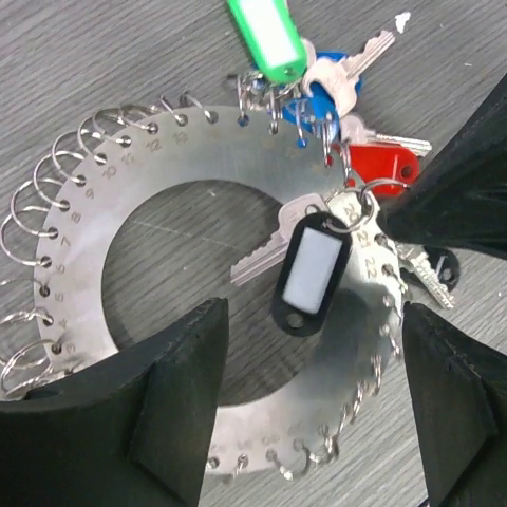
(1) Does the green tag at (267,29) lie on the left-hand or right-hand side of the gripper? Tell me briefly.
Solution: Left, judging by the image.
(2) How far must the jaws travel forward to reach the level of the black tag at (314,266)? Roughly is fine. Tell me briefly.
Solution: Around 2 centimetres forward.
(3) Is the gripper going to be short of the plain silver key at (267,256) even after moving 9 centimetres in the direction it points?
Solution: No
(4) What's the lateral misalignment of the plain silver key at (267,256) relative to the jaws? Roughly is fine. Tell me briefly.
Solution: My estimate is 2 centimetres left.
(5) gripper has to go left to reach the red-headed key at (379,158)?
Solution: No
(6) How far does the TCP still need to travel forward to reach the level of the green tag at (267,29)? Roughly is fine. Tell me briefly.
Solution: About 10 centimetres along the axis.
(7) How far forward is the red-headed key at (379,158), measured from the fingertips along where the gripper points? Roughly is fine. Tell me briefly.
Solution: 7 centimetres from the fingertips.
